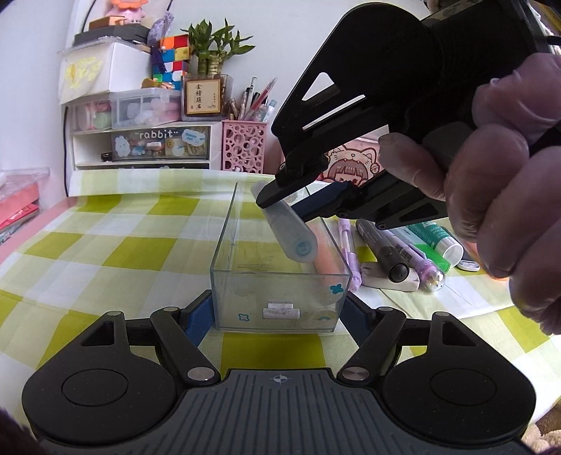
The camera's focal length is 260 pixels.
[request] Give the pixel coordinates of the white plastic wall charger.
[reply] I don't see the white plastic wall charger anywhere in the frame.
[request] farther from camera: pixel column 375, row 377 than the green-and-white checked tablecloth located at column 105, row 224? Yes or no?
[reply] No.
[request] Point to the table.
[reply] column 105, row 251
[request] Give the pixel coordinates of the potted lucky bamboo.
[reply] column 210, row 53
